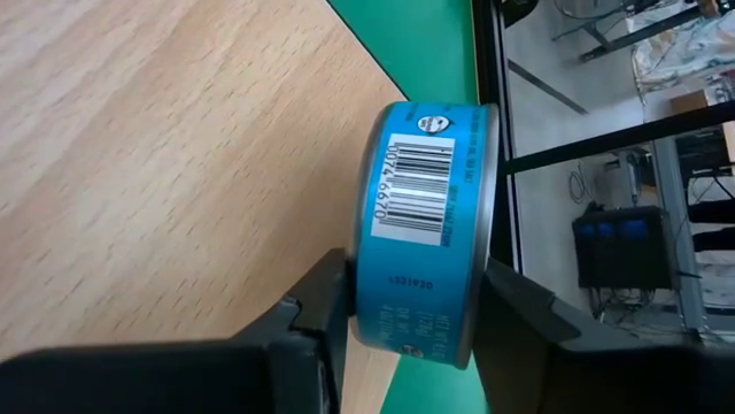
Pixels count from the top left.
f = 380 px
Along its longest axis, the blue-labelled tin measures 6.8 centimetres.
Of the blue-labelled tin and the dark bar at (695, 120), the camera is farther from the dark bar.
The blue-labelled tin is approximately 3.1 centimetres in width.
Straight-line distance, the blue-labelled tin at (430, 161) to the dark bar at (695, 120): 13.4 centimetres.
